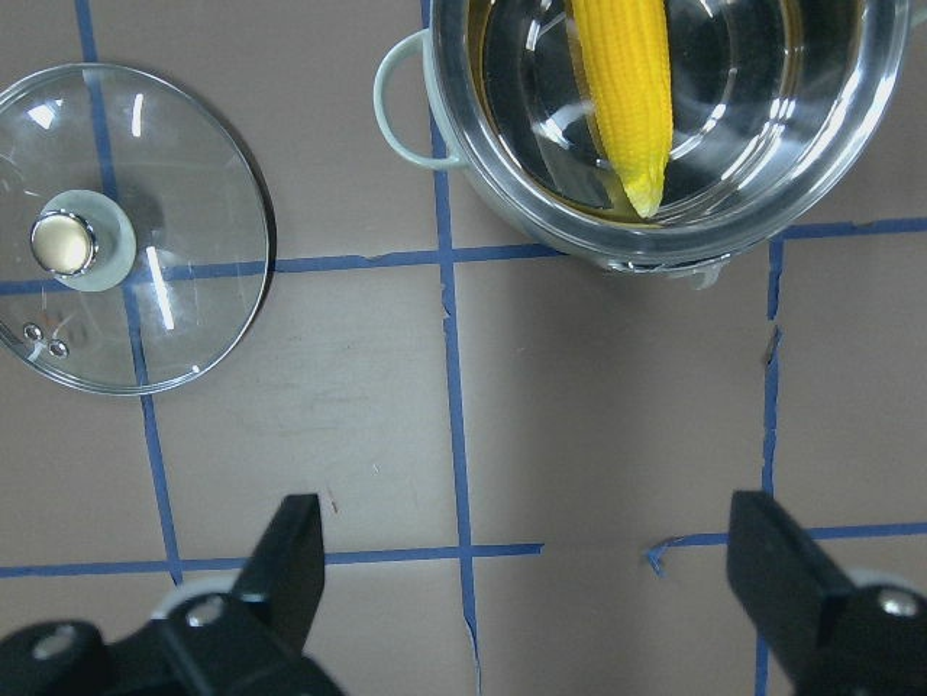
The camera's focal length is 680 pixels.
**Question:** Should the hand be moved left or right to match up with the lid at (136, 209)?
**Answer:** left

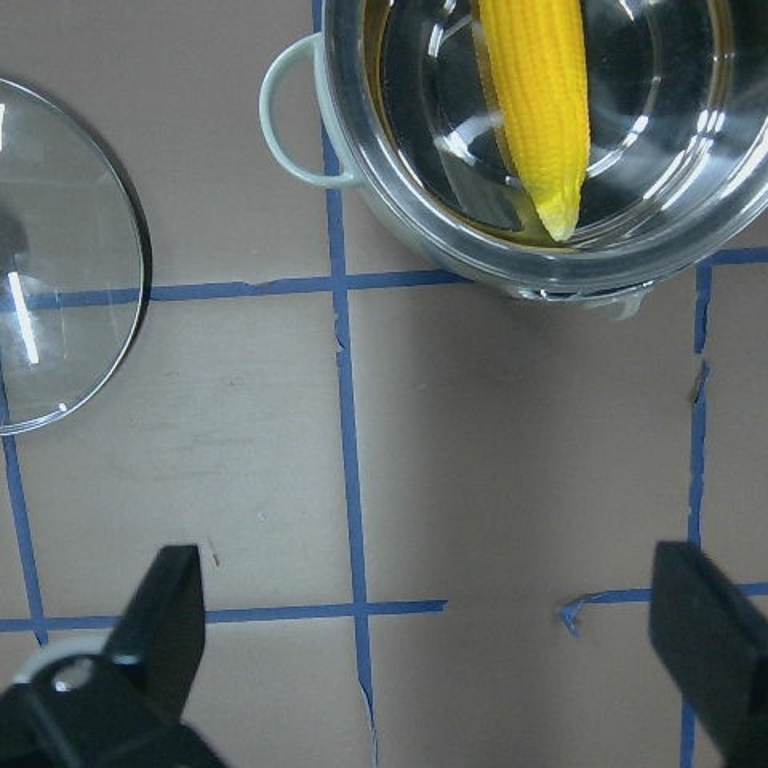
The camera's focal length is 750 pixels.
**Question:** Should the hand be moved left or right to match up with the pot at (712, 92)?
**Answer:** right

